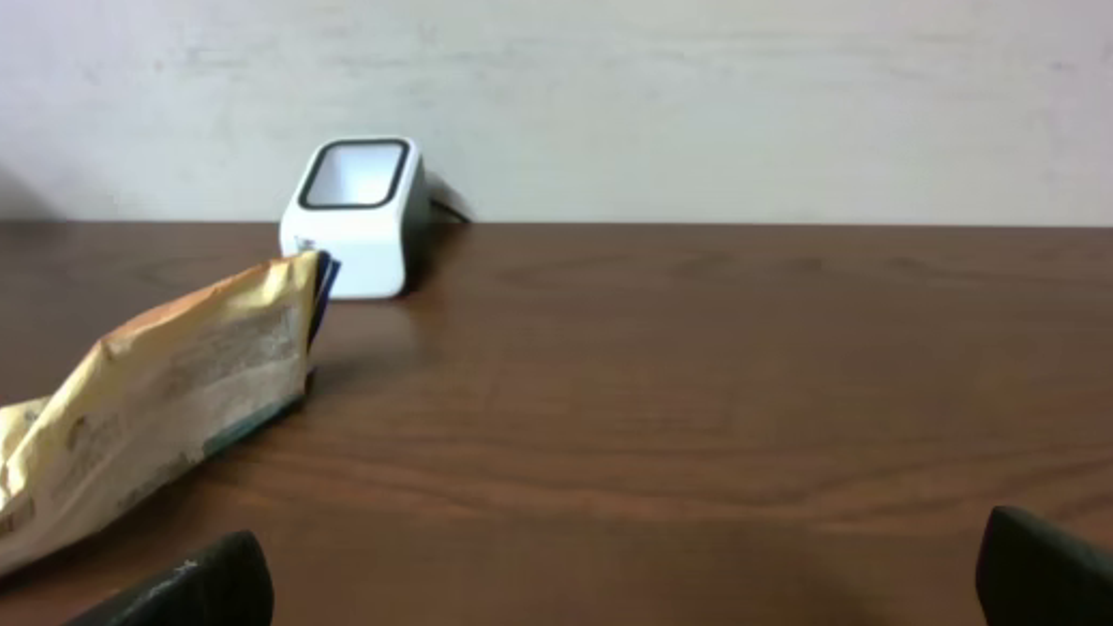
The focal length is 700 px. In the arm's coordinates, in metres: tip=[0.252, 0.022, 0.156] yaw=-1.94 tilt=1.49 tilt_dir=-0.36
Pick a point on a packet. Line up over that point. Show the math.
Packet: at (46, 464)
Spot straight below the gripper: below the picture
Gap right in the picture ~ -0.236 m
Gap up in the picture ~ 0.152 m
Picture right, in the arm's axes = (cos(yaw), sin(yaw)) = (cos(-1.94), sin(-1.94)) = (-0.361, -0.933)
Picture up, in the arm's axes = (-sin(yaw), cos(yaw)) = (0.933, -0.361)
Move = gap right * picture right + gap up * picture up = -0.236 * (-0.361, -0.933) + 0.152 * (0.933, -0.361) = (0.227, 0.165) m
New position = tip + move = (0.252, 0.022) + (0.227, 0.165) = (0.479, 0.187) m
Distance to move = sqrt(0.227**2 + 0.165**2) = 0.281 m
Lined up to begin with (within 0.02 m)? 0.281 >= 0.02, so no
